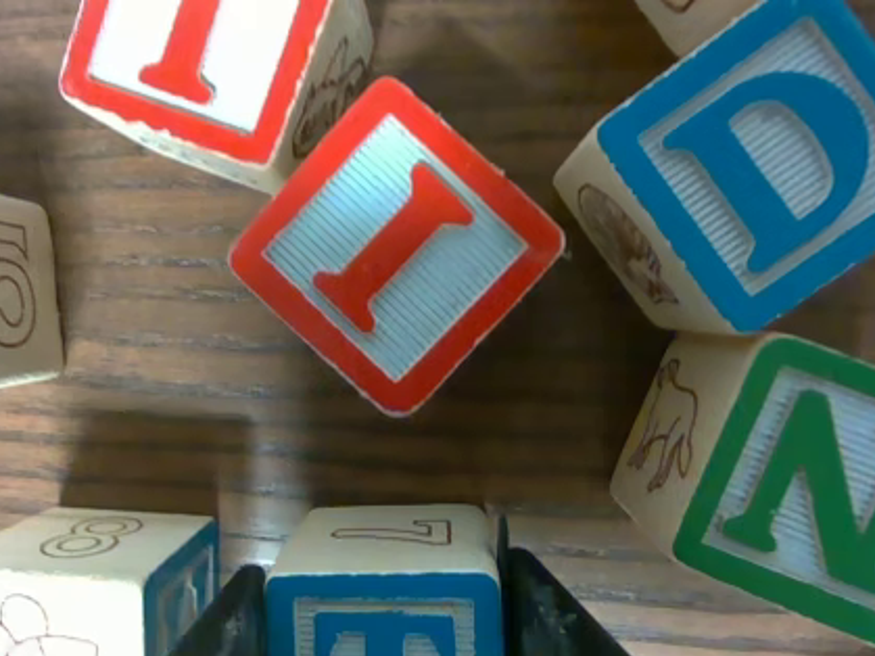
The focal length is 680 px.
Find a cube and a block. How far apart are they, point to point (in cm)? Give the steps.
Cube: at (383, 588), depth ≈ 7.7 cm
Block: at (397, 249), depth ≈ 8.1 cm
Gap in the image plane ≈ 3.9 cm
Depth gap = 8.1 − 7.7 = 0.4 cm
Straight-line distance = √(gap in the image plane² + depth gap²) = √(3.9² + 0.4²) = 3.9 cm
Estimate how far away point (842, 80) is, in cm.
7.4
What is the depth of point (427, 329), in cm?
8.1
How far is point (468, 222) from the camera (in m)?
0.080
